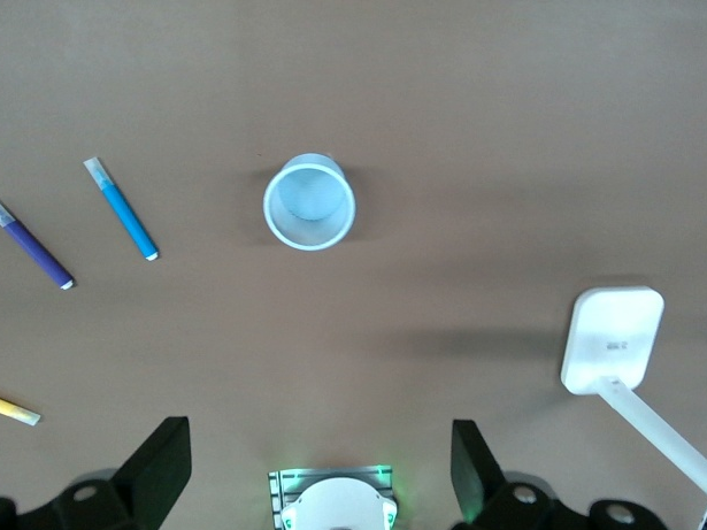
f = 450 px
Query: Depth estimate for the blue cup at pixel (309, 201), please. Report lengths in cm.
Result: I'd say 54.1 cm.
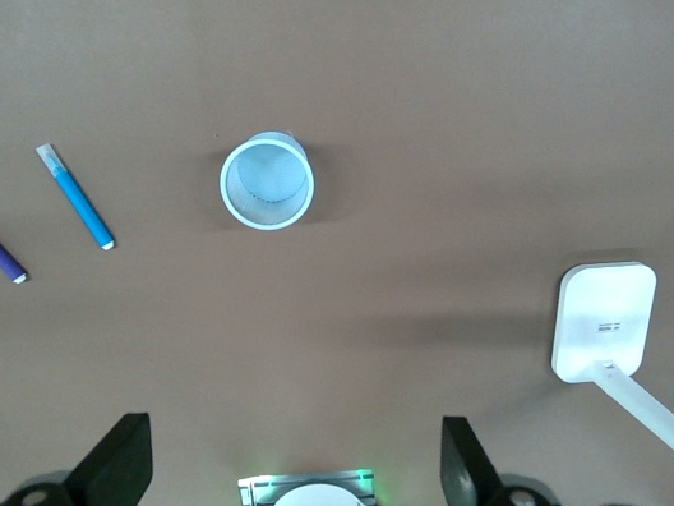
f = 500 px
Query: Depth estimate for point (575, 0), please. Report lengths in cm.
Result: I'd say 52.8 cm.
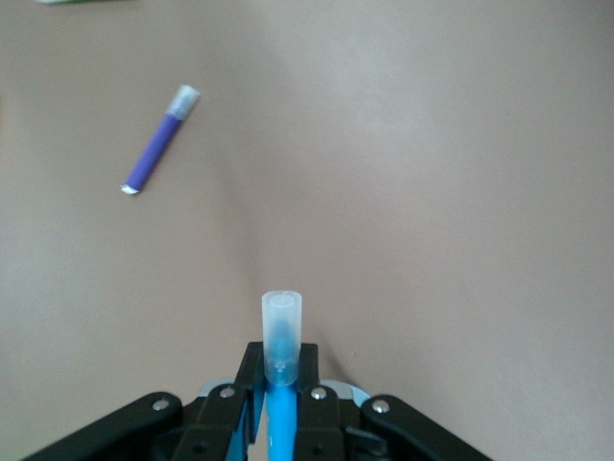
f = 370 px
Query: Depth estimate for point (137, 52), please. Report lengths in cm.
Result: I'd say 41.4 cm.
